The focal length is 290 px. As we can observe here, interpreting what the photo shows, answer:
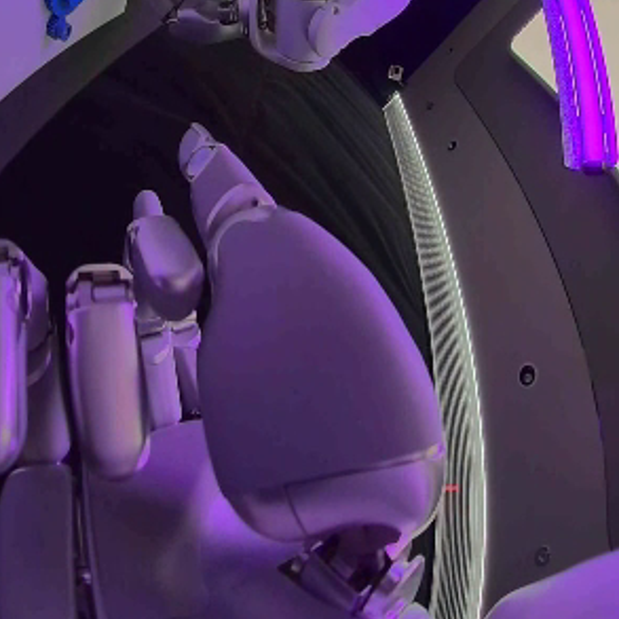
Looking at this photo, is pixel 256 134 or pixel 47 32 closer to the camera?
pixel 47 32

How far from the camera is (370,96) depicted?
8.510ft

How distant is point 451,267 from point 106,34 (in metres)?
1.899

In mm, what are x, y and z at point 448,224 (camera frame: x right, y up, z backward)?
(977, 421, -1853)

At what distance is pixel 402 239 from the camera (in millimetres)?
1772

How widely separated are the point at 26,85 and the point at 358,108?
2.303m

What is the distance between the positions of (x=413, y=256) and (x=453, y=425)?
34.30 inches

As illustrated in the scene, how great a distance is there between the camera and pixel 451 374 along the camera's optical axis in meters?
1.474

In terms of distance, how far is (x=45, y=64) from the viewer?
0.162 metres

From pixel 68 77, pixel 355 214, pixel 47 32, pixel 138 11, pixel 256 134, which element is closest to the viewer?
pixel 47 32

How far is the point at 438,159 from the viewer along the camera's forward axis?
6.844ft

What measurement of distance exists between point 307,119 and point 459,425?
1.436 m

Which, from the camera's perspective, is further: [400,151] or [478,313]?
[400,151]

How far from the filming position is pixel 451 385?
4.757ft

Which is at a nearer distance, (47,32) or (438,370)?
(47,32)

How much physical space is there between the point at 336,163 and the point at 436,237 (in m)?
0.891

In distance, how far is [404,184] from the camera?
7.295 feet

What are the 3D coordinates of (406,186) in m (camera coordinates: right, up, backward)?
(0.817, 0.753, -2.197)

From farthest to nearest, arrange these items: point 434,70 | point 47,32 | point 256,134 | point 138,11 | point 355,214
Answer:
point 434,70
point 355,214
point 256,134
point 138,11
point 47,32

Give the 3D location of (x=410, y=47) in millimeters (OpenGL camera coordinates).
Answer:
(1220, 2091, -2439)

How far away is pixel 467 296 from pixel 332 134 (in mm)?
1081

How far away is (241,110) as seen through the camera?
36.95 inches

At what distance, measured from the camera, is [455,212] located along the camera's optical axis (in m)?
1.840
